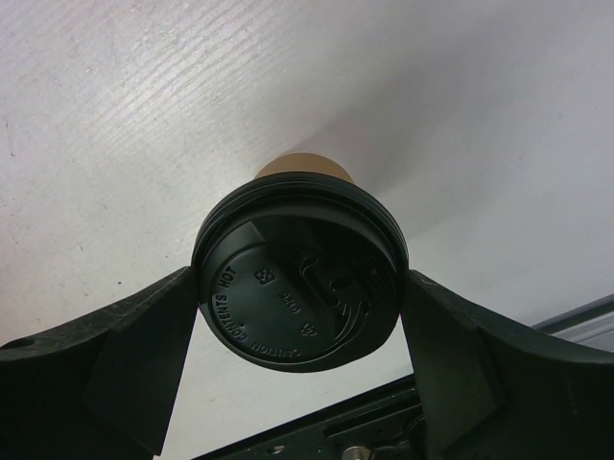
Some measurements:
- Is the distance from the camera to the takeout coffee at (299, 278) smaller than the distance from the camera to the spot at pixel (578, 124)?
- Yep.
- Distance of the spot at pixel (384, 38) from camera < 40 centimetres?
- Yep.
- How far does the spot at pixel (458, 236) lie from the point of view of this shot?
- 24.4 centimetres.
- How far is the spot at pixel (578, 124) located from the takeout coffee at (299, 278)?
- 18.9 centimetres.
